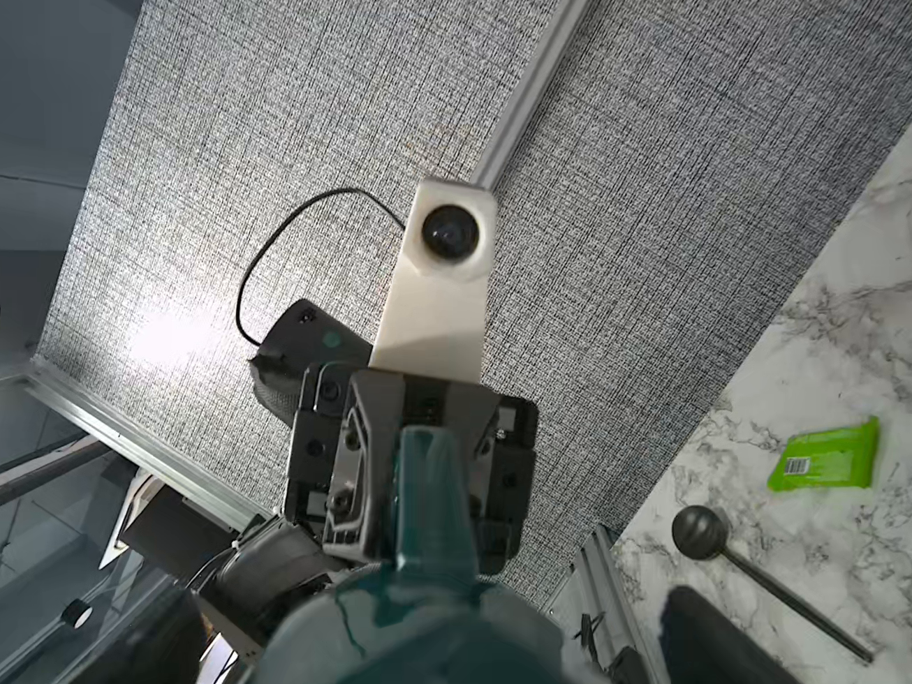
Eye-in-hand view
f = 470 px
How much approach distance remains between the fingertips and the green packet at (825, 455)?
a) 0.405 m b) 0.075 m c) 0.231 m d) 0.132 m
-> c
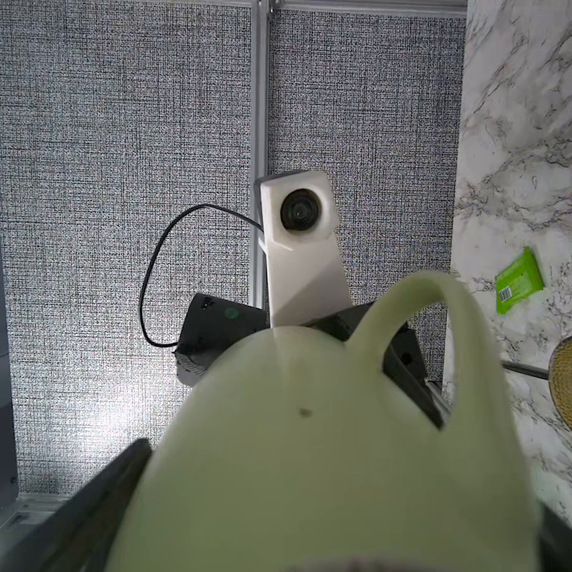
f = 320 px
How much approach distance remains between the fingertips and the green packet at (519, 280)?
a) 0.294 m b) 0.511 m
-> a
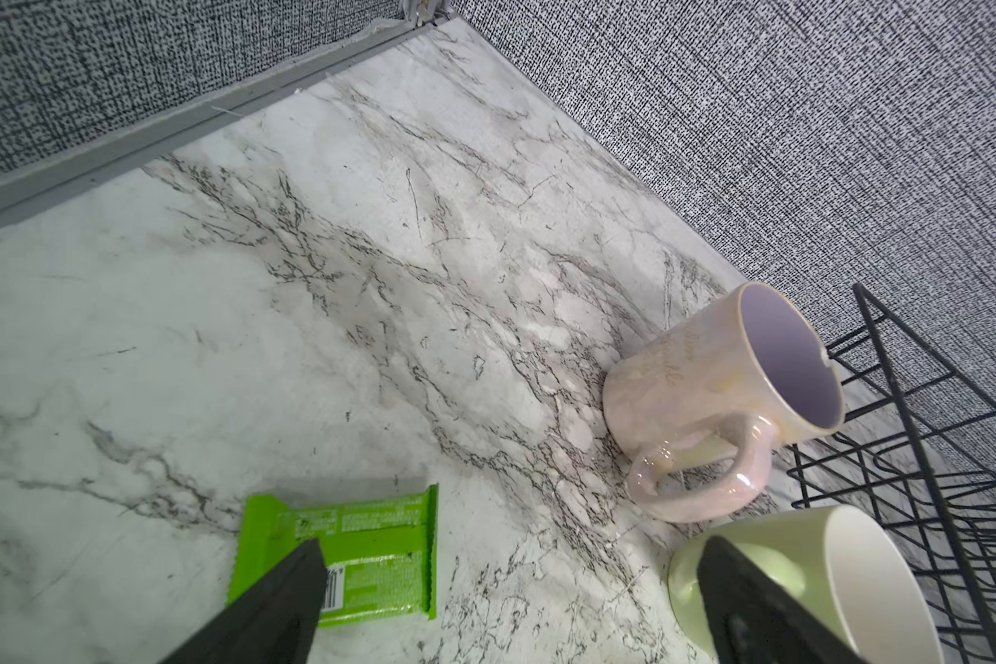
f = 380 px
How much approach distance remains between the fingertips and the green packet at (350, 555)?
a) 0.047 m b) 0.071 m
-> a
